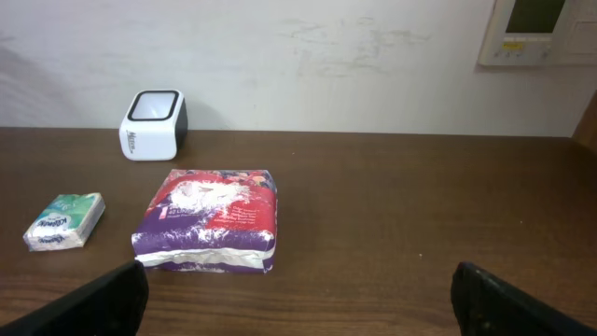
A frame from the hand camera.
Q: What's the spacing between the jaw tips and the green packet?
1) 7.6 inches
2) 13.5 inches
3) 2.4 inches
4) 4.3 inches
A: 2) 13.5 inches
